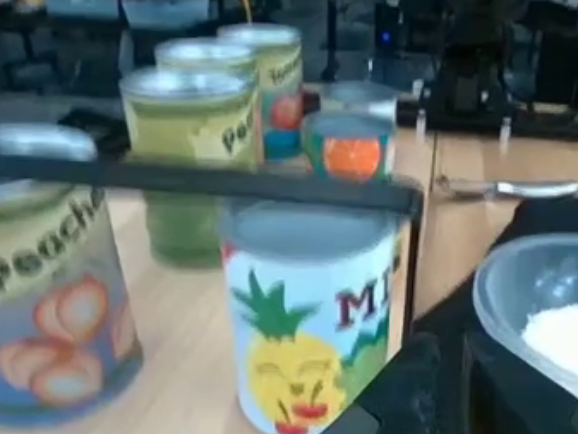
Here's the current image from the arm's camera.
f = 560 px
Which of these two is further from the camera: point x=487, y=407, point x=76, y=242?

point x=76, y=242

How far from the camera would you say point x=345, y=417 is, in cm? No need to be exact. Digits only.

7

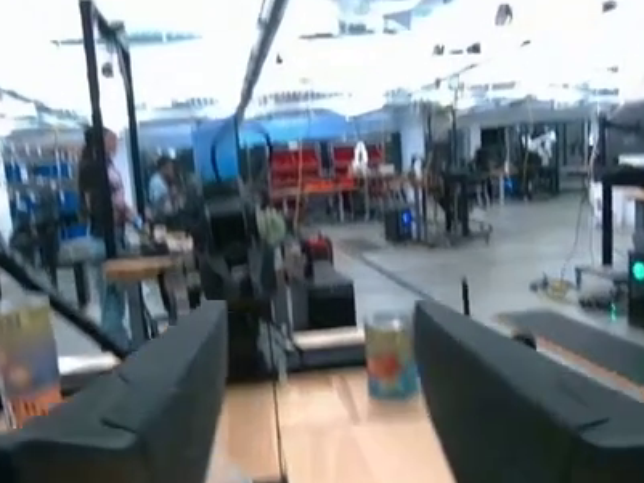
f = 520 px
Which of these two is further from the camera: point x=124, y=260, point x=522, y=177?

point x=522, y=177

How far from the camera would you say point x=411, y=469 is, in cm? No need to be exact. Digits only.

44

